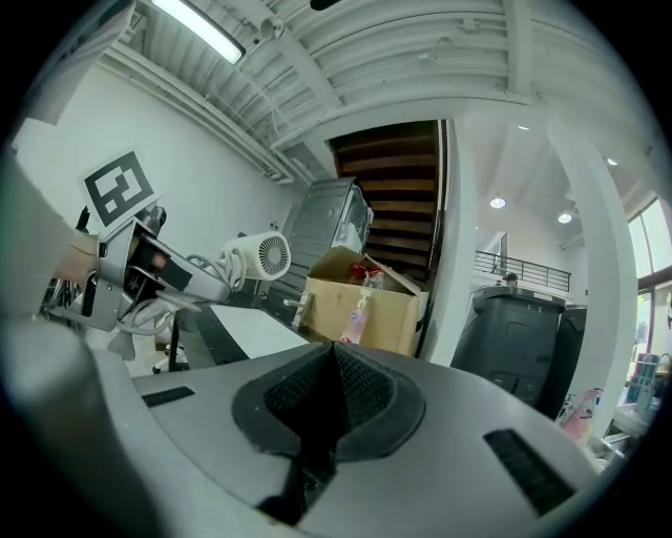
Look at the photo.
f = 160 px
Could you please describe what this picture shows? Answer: A fisheye view from a gripper shows a white-walled workspace with an open cardboard box, a white device with a round grille, robotic equipment bearing a black-and-white marker, and large dark bins beyond a white pillar.
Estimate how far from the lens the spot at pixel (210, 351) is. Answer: approximately 27.2 centimeters
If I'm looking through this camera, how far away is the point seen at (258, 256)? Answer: approximately 19.7 centimeters
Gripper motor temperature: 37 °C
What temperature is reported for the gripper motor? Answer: The gripper motor temperature is reported as 37 °C.
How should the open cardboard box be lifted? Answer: Upright, supported from below.
